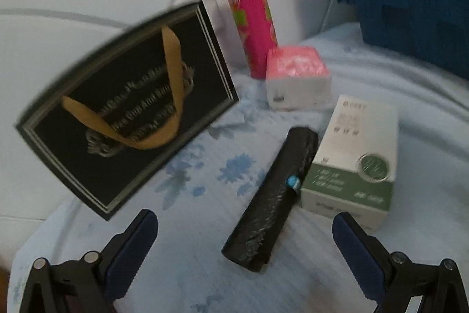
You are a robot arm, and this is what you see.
**depth from camera for the black roll
Measure in m. Roughly is fine. Return JSON.**
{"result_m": 0.17}

**Would the black roll make it through a 0.02 m-wide passage? Return JSON.**
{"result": false}

